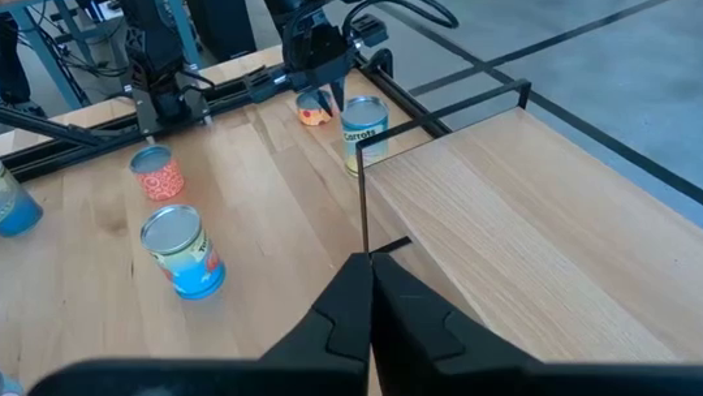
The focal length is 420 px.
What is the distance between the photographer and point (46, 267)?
0.551m

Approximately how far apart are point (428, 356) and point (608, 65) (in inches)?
110.18

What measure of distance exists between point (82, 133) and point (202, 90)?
224 millimetres

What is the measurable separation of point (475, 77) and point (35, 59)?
2391 mm

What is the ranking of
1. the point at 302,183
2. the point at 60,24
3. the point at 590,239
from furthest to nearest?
the point at 60,24, the point at 302,183, the point at 590,239

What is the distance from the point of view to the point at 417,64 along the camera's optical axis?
2562mm

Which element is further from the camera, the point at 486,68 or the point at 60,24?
the point at 486,68

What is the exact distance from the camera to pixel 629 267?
32.7 cm

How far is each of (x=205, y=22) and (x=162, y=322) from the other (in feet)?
7.781

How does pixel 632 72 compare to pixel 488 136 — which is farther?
pixel 632 72

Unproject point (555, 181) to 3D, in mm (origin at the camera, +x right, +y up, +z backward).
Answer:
(184, 15, -393)

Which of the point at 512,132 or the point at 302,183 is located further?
the point at 302,183

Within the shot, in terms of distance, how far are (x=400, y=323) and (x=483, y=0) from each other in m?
3.489

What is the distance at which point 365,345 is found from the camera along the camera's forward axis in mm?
61

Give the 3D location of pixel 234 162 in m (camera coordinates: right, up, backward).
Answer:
(-0.190, 0.058, -0.677)

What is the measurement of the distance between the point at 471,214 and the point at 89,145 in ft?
2.178

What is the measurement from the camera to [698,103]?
2085 millimetres

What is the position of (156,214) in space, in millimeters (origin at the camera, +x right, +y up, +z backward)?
(-224, -19, -471)

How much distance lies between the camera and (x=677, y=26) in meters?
2.606

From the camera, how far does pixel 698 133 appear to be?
1.937 m

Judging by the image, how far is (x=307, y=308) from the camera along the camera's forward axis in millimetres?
484

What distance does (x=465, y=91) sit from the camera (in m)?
2.327

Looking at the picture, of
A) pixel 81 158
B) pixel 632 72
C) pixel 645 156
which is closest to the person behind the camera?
pixel 81 158
